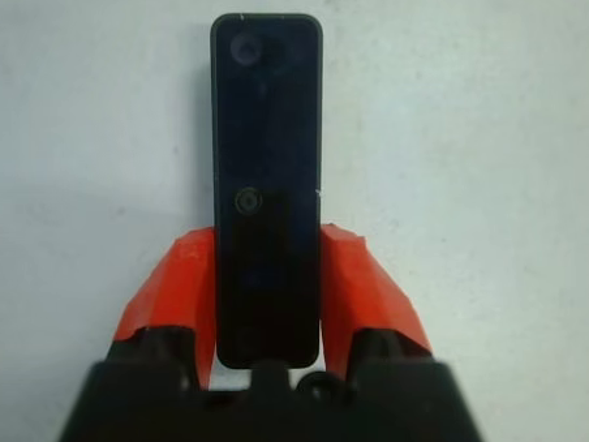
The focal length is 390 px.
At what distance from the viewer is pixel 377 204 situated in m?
0.12

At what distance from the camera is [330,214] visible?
12.2cm

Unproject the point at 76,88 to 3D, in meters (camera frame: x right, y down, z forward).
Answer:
(-0.062, -0.037, 0.110)

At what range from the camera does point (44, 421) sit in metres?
0.11

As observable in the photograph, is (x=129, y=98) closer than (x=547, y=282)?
Yes

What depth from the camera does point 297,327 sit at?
10.9 centimetres

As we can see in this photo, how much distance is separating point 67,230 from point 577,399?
0.18m

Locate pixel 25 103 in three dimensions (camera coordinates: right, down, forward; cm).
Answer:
(-7.6, -3.3, 10.8)

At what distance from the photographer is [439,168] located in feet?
0.42

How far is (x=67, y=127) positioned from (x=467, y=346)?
14.1cm

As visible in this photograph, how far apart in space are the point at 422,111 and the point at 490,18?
0.114 ft

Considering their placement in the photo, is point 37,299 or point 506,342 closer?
point 37,299

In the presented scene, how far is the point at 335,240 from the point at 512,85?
0.257 feet

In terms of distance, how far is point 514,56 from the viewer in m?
0.13

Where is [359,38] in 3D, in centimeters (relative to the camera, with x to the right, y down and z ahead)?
(1.9, -5.3, 12.4)

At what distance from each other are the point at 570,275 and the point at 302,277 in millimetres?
94

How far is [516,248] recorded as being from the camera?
0.13 meters

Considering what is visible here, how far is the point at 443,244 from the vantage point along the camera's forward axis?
0.13m

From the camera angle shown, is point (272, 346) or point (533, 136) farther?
point (533, 136)

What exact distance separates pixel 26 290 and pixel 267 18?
10.1cm

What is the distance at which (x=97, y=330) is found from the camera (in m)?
0.11
